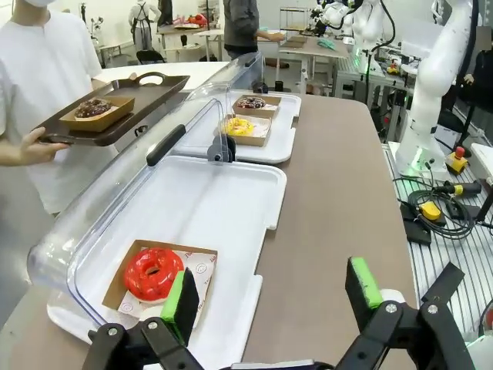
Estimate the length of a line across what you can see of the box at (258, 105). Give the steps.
Physical size ≈ 14.5 cm
Endpoints: (234, 102), (277, 108)
Apparent size = √((277 - 234)² + (108 - 102)²) = 43 px
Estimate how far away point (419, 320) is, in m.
0.083
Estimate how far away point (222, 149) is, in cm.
59.3
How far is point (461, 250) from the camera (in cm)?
59.4
